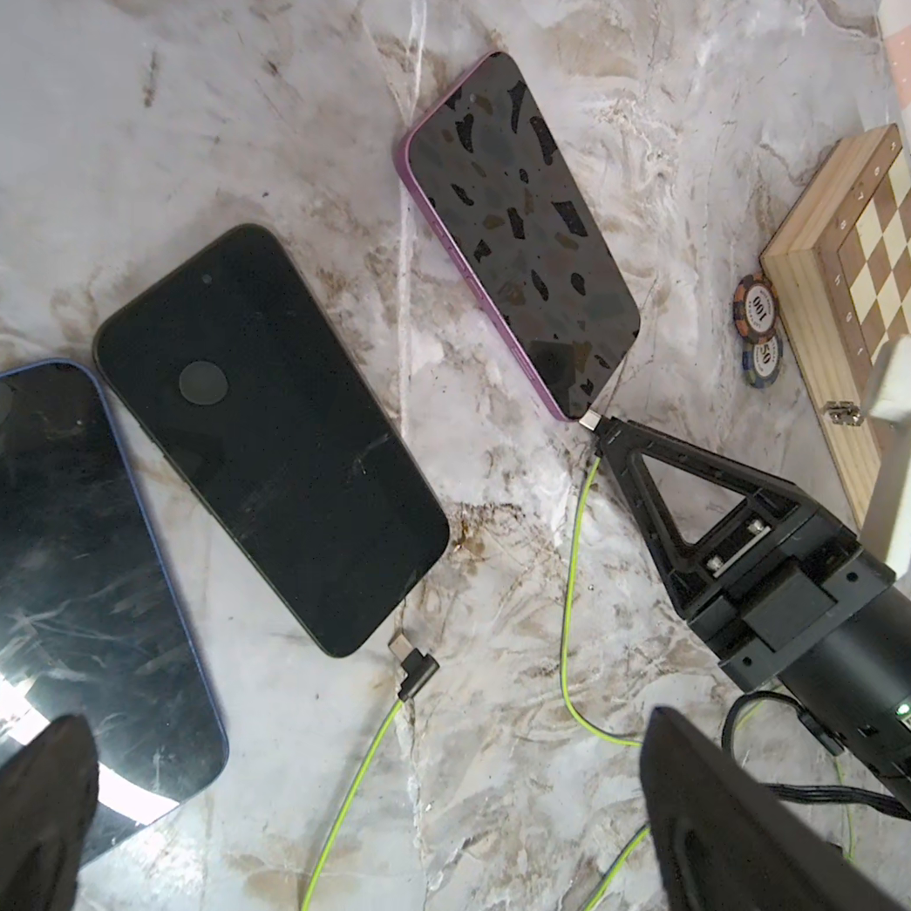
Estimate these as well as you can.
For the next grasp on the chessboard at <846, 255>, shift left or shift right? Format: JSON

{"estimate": "right"}

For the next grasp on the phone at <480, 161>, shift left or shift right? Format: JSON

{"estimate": "right"}

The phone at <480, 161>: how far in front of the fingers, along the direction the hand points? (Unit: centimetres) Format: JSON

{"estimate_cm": 19.3}

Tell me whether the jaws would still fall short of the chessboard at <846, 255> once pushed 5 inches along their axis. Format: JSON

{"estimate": true}

